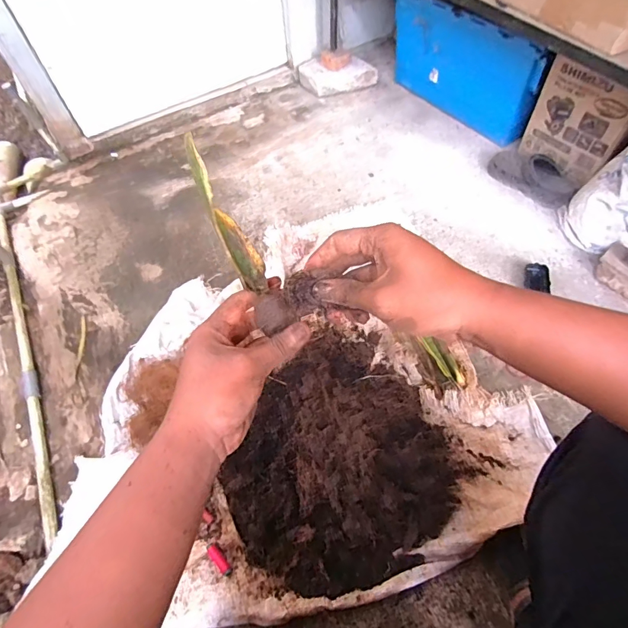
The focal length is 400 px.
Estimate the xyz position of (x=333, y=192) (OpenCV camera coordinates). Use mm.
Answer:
(56, -354, 1159)

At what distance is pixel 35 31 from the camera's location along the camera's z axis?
1045mm

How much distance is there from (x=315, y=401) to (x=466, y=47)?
1085 millimetres

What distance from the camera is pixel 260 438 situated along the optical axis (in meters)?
0.765

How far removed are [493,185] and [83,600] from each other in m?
1.214

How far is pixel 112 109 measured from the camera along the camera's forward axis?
1.270 m

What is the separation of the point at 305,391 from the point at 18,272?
0.832 m

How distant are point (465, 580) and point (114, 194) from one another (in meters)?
1.266

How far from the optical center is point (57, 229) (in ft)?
3.741

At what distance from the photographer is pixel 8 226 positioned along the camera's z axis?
116.0cm

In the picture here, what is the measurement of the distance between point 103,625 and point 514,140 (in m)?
1.396

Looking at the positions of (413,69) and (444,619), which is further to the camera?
(413,69)

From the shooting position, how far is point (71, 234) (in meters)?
1.125

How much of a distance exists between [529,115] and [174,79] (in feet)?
3.738

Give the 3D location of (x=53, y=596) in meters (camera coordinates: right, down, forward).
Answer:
(-0.142, 0.154, 0.217)

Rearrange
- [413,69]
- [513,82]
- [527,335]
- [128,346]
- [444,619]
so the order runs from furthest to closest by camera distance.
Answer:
[413,69] > [513,82] > [128,346] > [444,619] > [527,335]

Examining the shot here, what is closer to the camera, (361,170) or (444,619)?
(444,619)

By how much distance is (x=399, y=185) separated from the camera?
115.3 cm

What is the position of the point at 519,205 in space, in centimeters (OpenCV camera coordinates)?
(55.0, -29.0, 106.5)

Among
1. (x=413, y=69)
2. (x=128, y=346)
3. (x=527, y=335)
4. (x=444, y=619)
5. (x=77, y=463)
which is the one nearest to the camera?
(x=527, y=335)

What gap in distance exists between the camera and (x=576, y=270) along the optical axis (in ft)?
3.057

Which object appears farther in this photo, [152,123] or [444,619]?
[152,123]

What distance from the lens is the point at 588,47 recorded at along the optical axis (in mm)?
783
